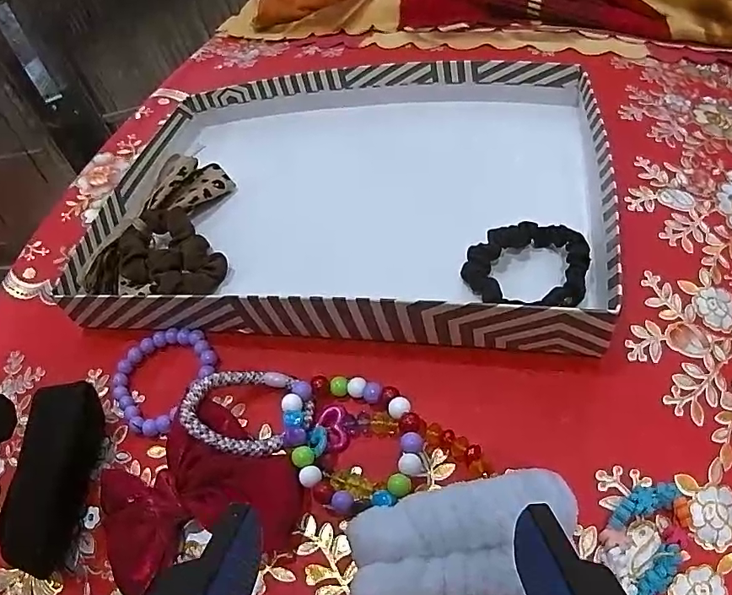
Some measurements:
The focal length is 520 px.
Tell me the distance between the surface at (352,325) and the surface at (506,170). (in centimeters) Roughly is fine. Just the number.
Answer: 15
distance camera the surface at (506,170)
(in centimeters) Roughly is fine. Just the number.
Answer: 32
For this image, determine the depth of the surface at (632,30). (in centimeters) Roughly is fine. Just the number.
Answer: 42
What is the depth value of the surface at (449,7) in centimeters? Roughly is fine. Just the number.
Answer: 48
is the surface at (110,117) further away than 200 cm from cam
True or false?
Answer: False.
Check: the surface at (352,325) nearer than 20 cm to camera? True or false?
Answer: False.
